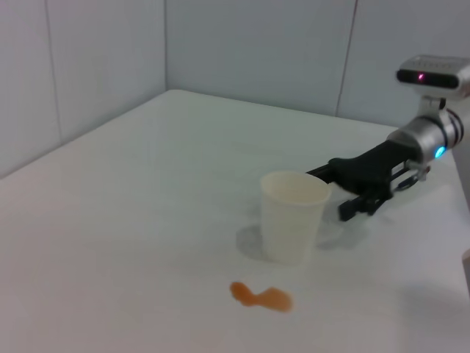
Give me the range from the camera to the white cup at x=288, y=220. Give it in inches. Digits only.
17.4
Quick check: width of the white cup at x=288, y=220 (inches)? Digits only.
2.4
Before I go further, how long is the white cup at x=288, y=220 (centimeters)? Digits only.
9.7
